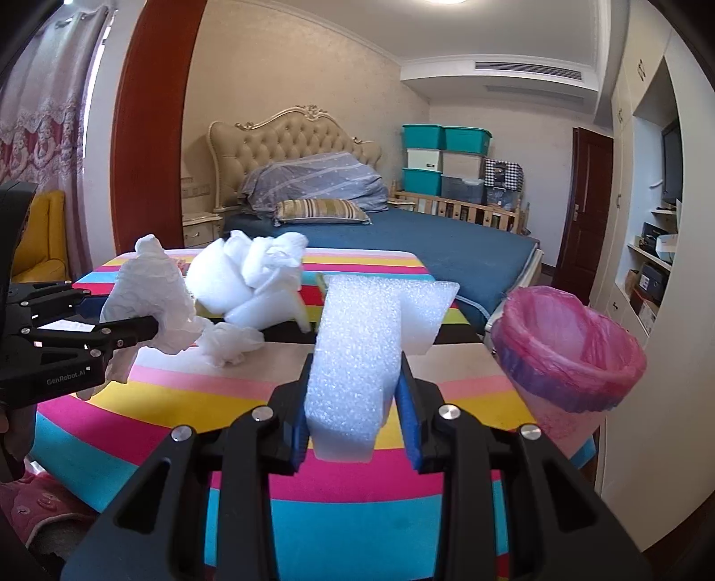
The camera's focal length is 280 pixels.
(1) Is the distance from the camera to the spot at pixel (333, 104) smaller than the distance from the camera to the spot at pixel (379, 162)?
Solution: Yes.
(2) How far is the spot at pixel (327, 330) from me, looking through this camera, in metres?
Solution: Roughly 0.1 m.
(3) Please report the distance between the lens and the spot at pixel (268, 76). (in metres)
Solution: Roughly 1.8 m.
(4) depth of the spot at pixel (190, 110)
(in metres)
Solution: Roughly 1.5 m.
